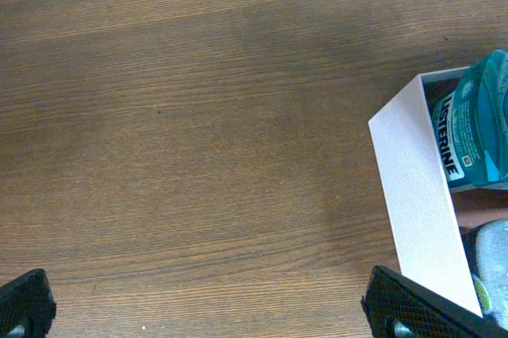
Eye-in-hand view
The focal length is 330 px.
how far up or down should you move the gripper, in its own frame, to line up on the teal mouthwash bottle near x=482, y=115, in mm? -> Go 21 mm up.
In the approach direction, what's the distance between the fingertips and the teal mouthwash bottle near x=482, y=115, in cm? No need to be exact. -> 10 cm more.
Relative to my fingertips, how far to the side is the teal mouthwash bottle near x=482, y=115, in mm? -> That's 149 mm to the right.
